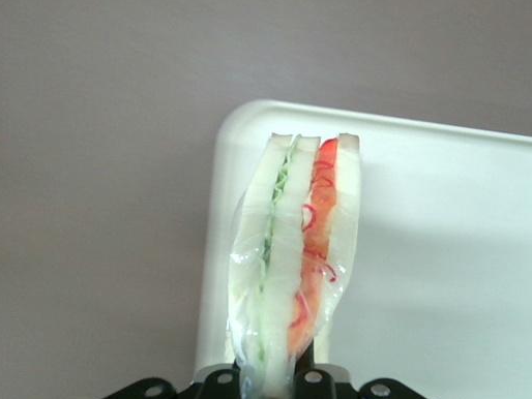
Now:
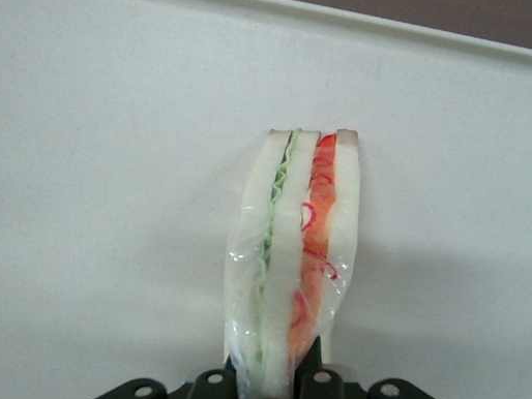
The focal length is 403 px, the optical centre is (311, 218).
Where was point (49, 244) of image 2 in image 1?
hidden
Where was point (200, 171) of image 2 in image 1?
[422, 252]
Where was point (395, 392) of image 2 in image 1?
on the gripper
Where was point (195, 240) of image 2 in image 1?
[416, 301]
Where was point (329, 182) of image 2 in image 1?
moved
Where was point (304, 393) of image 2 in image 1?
on the gripper
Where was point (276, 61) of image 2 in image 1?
[483, 171]
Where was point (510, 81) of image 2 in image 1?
out of view
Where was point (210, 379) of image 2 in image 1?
on the gripper
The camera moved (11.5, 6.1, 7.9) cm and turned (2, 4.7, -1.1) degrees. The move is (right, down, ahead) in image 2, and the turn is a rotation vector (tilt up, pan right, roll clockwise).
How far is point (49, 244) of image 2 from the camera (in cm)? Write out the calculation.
In image 1: hidden, so can't triangulate
Estimated depth ≈ 21.4 cm
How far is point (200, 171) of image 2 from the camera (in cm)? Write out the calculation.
In image 1: (422, 252)
Lens distortion: small
Without the rotation = (422, 252) rotated by (-2, -4.7, 1.1) degrees = (387, 267)
Shift in x = 387 − 200 = 187 px
Pixels from centre = 387 − 311 = 76 px
Depth = (focal length × move right − pixels from centre × move ahead) ÷ shift = (403 × 11.5 − 76 × 7.9) ÷ 187 = (4634.5 − 600.4) ÷ 187 = 4034.1 ÷ 187 = 21.6 cm
